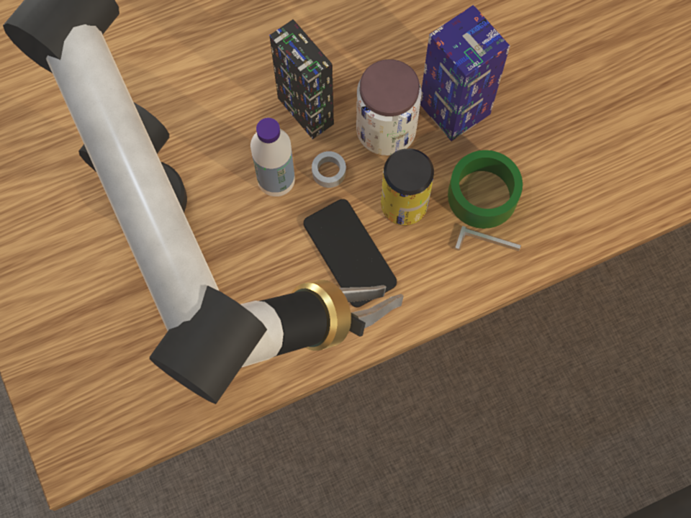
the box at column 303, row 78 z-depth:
4.5 ft
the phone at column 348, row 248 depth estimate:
4.8 ft
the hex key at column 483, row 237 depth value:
4.9 ft
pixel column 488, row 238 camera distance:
4.9 ft
